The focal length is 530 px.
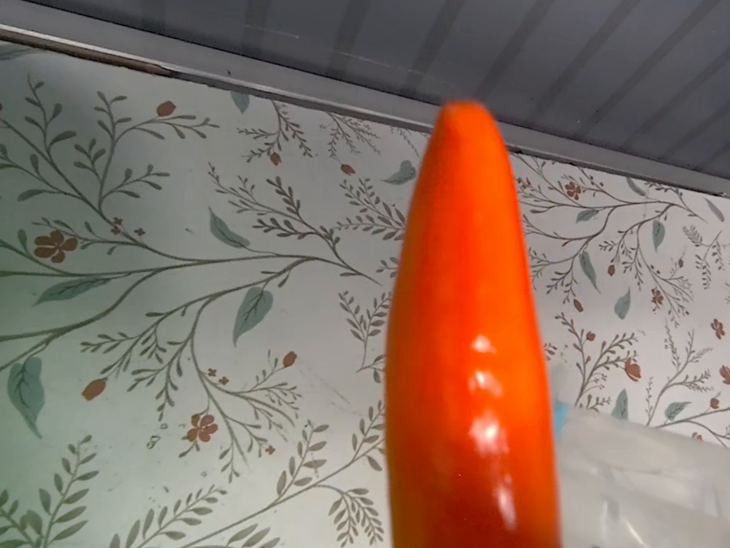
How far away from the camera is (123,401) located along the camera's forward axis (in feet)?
0.92

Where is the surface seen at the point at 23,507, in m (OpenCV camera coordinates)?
(-0.132, 0.089, 0.256)

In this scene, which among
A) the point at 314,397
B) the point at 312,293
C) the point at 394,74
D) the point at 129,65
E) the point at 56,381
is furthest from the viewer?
the point at 394,74

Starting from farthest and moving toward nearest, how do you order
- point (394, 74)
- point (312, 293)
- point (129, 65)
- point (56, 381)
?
point (394, 74) → point (129, 65) → point (312, 293) → point (56, 381)

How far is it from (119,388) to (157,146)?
0.13 m

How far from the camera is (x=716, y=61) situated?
1.263 feet

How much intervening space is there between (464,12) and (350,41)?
0.266 ft

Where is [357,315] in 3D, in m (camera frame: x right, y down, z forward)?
(-0.001, 0.023, 0.326)

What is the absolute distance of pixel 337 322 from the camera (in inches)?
12.68

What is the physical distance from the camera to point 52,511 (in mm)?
258

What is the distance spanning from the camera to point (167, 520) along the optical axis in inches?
10.46

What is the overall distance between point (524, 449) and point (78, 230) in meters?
0.29

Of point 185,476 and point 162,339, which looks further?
point 162,339

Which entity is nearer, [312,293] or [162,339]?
[162,339]

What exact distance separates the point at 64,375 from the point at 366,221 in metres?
0.17

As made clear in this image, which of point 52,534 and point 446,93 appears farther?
point 446,93

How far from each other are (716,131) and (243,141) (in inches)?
16.98

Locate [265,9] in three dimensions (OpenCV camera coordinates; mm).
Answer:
(-58, -156, 367)

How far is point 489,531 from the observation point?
0.07 metres

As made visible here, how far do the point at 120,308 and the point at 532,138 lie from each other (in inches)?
12.73

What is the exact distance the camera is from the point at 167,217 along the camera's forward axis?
1.048ft

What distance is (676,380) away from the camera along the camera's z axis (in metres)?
0.38

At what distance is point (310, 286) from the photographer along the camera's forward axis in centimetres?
32.6
